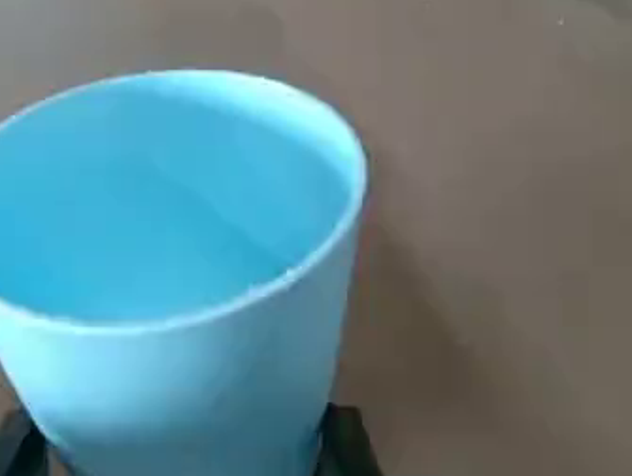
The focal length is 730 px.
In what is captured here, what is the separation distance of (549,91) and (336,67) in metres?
0.09

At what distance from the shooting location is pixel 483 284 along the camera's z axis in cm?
22.3

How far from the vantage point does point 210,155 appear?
160 millimetres

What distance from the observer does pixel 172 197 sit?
166 mm

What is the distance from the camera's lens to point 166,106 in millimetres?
153

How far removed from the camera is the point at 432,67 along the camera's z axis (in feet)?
1.07

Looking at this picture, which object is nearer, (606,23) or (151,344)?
(151,344)

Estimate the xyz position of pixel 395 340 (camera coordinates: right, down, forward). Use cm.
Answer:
(2.1, 2.8, 20.7)

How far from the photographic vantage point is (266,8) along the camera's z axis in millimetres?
385

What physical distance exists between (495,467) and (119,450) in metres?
0.09

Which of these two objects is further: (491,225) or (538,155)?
(538,155)

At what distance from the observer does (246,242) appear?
0.17m

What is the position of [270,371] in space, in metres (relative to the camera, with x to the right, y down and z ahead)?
(-0.007, 0.021, 0.118)

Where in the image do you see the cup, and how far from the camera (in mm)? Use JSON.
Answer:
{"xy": [163, 291], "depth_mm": 178}

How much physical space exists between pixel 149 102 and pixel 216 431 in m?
0.07

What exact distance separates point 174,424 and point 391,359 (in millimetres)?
95

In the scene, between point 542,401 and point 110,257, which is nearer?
point 110,257

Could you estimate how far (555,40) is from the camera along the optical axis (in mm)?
340
